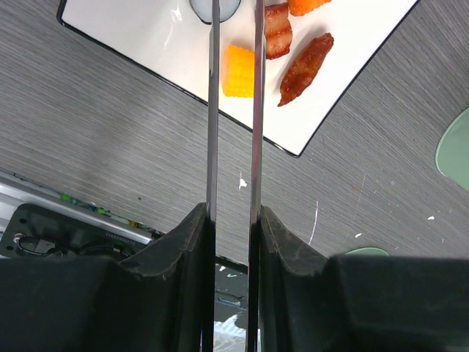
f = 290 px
Q1. Measure the width of the food at column 302, row 72 from the image. Answer in cm.
A1. 2.0

Q2. Looking at this picture, how long is the food at column 302, row 72 in cm?
A2. 6.5

Q3. Camera distance of the food at column 302, row 72 in cm?
A3. 22.4

